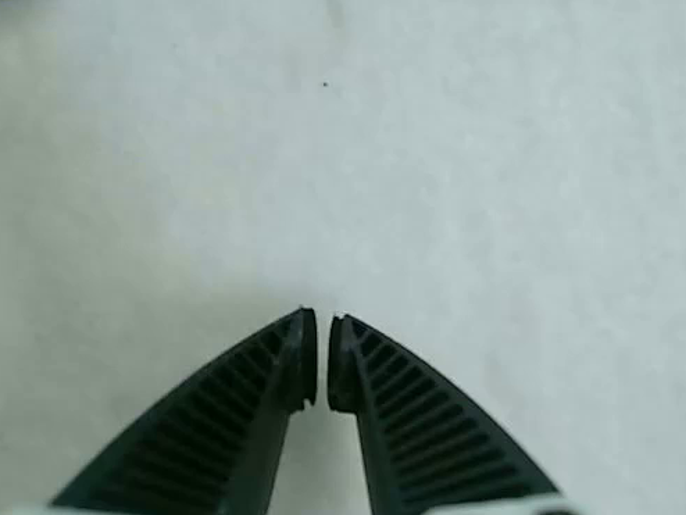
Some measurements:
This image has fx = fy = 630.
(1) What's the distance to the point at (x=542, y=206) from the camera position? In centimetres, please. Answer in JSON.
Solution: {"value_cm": 13.4}
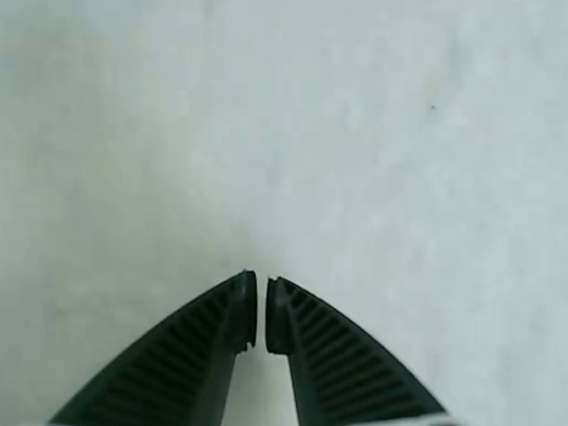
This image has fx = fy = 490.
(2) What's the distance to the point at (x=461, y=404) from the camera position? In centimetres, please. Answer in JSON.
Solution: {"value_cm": 12.8}
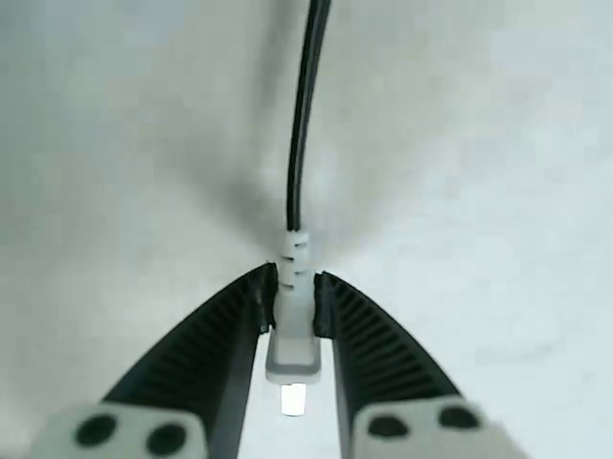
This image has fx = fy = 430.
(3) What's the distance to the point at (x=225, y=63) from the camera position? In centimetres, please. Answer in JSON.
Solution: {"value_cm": 10.2}
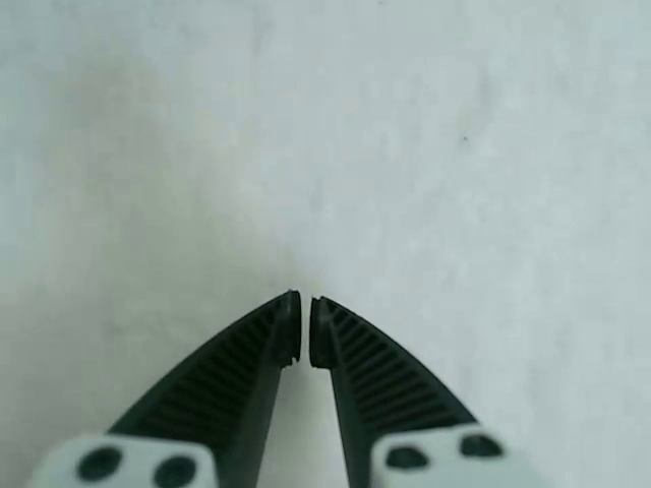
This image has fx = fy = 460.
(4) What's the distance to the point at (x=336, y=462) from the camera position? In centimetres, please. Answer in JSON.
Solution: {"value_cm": 13.3}
